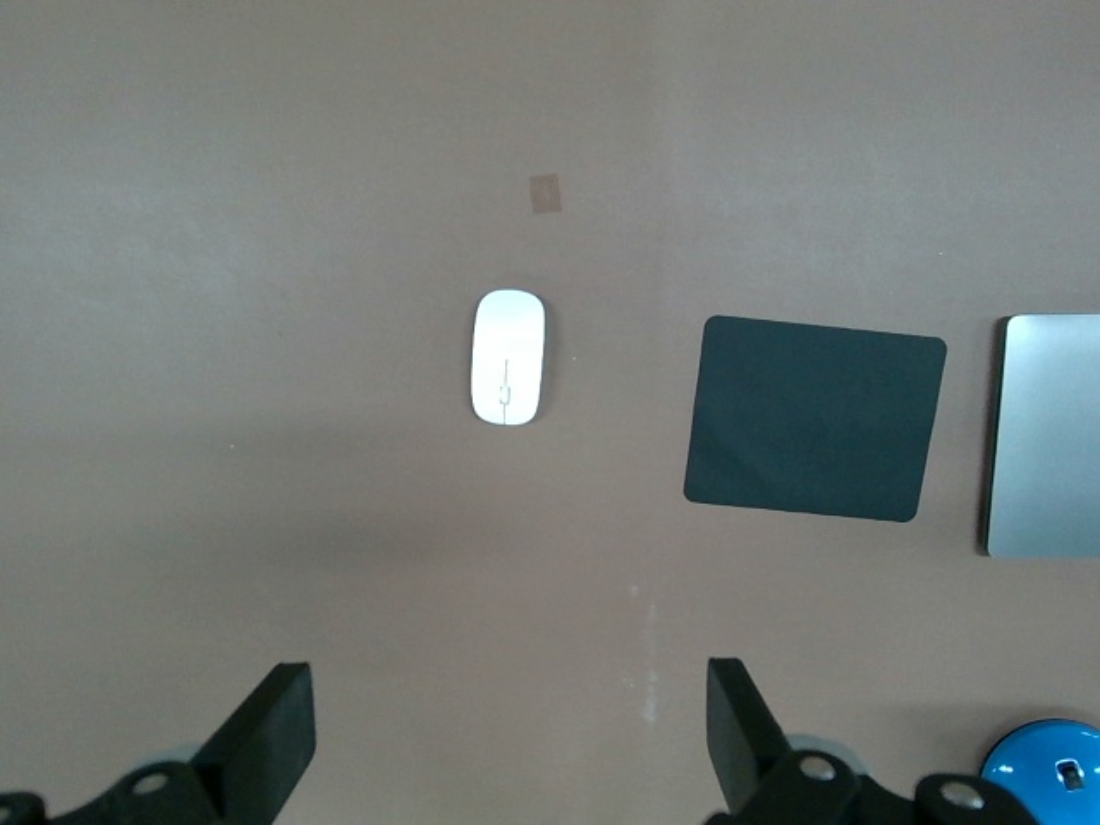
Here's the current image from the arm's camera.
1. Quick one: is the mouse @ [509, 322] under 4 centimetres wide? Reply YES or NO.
NO
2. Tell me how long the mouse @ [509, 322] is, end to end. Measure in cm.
11.3 centimetres
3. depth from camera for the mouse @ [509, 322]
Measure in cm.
55.0 centimetres
